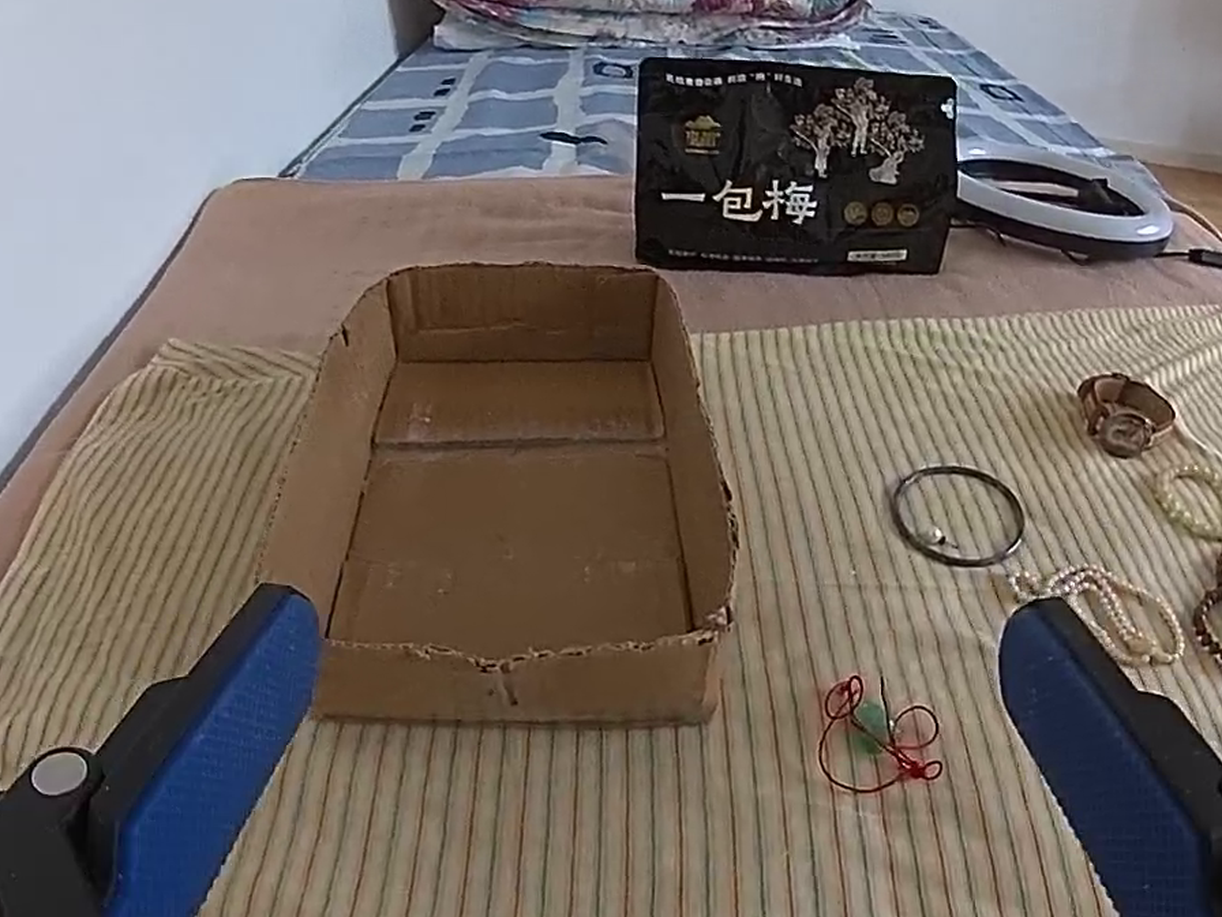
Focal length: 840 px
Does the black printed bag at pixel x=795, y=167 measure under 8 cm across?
No
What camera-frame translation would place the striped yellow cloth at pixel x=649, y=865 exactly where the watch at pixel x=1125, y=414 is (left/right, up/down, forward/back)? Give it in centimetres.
28 cm right, 15 cm up and 18 cm forward
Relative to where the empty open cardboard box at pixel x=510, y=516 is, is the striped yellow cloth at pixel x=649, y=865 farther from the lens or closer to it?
Closer
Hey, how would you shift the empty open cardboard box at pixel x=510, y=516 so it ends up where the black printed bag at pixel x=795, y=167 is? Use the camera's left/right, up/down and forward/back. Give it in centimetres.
17 cm right, 21 cm up and 19 cm forward
